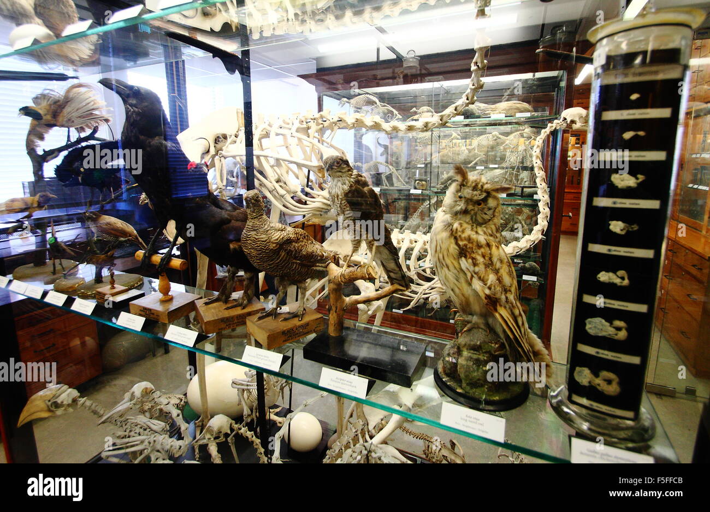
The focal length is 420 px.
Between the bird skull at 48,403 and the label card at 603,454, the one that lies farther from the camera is the bird skull.
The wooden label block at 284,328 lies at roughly 794 mm from the camera.
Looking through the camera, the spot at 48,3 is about 991 mm away.
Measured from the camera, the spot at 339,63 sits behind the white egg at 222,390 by 188 mm.
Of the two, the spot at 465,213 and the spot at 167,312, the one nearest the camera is the spot at 465,213.
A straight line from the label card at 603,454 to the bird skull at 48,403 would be 1261 mm long.
